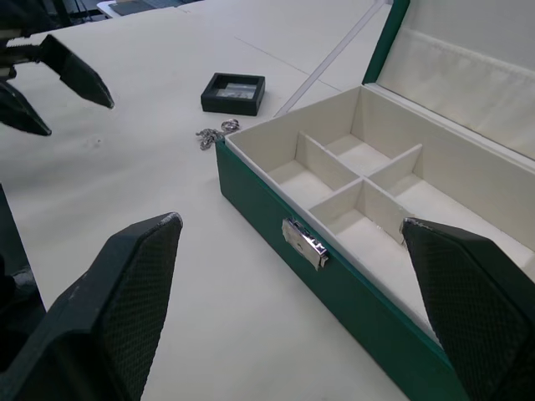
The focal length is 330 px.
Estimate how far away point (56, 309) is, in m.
0.057
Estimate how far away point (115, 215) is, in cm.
27.7
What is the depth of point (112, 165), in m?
0.323
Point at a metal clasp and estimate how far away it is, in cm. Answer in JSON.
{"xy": [296, 234], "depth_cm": 20.0}
